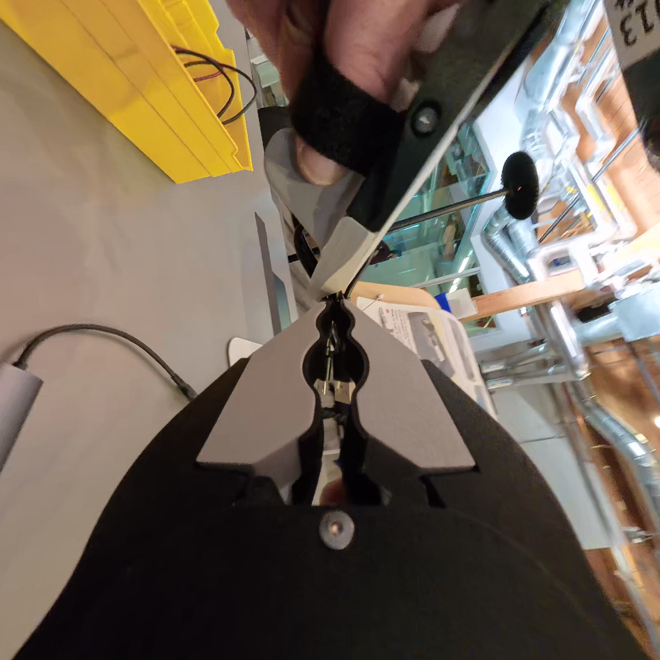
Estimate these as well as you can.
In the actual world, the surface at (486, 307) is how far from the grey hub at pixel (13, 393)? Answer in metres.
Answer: Roughly 3.03 m
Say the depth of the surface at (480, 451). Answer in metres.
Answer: Roughly 0.07 m
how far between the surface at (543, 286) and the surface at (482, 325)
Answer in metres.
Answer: Roughly 1.84 m
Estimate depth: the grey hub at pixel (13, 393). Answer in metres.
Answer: Roughly 0.16 m
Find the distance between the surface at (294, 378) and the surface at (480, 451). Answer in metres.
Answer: Roughly 0.05 m
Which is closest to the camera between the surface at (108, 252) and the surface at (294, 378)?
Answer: The surface at (294, 378)
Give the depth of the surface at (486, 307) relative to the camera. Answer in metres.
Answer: Roughly 2.69 m
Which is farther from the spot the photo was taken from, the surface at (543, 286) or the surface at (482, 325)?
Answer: The surface at (482, 325)
